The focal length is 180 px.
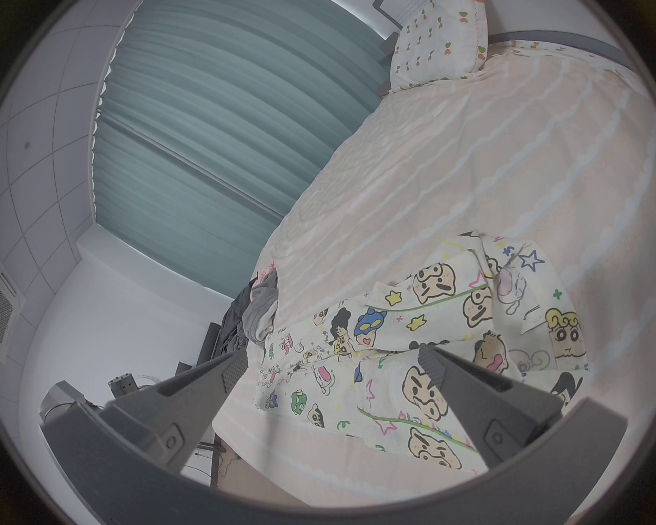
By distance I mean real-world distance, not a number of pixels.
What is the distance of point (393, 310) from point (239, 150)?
5.409 ft

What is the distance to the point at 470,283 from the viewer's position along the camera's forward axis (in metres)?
0.143

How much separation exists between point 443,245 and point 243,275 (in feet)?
7.738

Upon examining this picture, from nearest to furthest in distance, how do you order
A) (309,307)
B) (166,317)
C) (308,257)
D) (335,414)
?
(335,414) < (309,307) < (308,257) < (166,317)

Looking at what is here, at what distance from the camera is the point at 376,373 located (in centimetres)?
16.3

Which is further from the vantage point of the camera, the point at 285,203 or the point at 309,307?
the point at 285,203

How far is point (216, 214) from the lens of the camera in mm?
1624

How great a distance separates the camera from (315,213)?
75.4cm

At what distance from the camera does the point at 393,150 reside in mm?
439

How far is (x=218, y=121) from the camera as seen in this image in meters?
1.080

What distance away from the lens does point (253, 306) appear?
595 millimetres

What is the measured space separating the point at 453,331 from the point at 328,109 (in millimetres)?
1540

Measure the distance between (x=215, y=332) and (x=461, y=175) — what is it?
2.743m

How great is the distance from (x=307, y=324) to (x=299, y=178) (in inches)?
55.51

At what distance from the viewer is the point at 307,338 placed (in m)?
0.337

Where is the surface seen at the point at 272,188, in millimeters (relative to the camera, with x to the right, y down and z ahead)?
(-493, -655, 1513)

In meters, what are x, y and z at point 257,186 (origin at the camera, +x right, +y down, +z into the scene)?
(-0.631, -0.671, 1.488)

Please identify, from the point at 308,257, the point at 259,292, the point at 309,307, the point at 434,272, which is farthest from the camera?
the point at 259,292

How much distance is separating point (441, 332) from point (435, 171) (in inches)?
10.79

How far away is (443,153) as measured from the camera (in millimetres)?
274

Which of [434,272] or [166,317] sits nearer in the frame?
[434,272]

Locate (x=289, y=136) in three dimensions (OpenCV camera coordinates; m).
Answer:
(-0.301, -0.980, 1.229)
